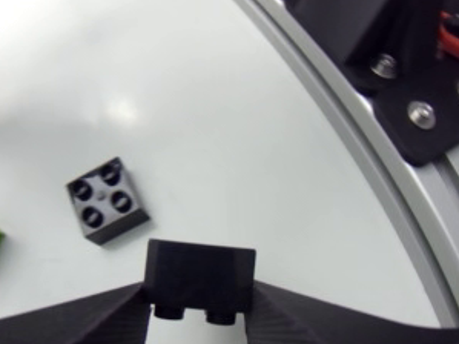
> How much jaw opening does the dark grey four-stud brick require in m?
around 0.032 m
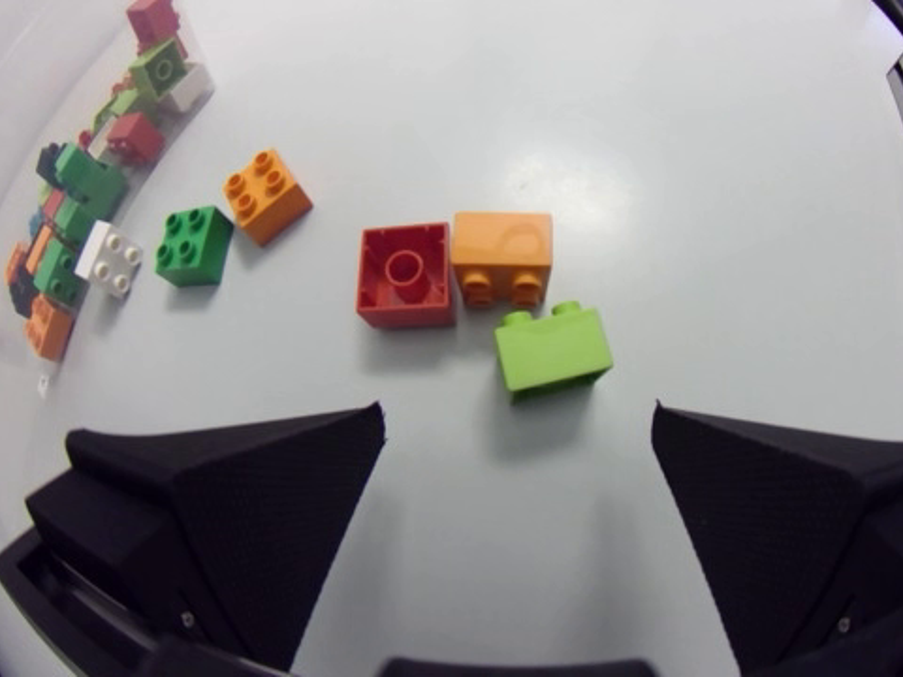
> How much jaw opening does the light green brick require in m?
around 0.021 m
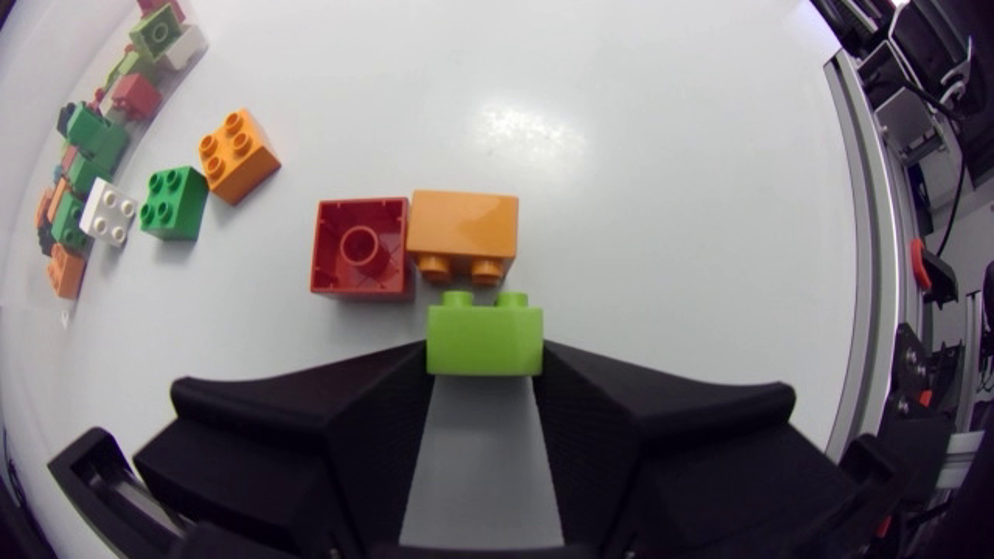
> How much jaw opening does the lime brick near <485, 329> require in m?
around 0.019 m
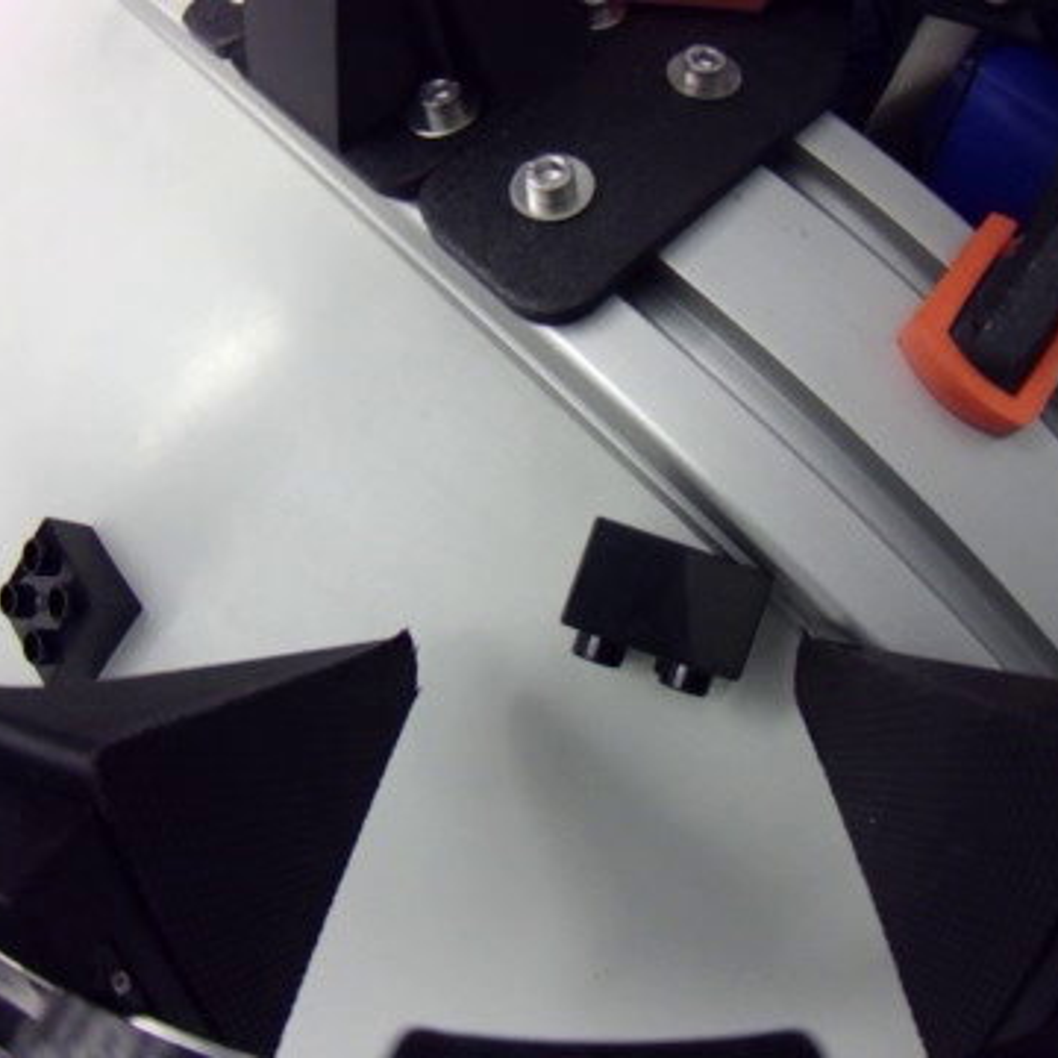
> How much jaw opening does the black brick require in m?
around 0.019 m
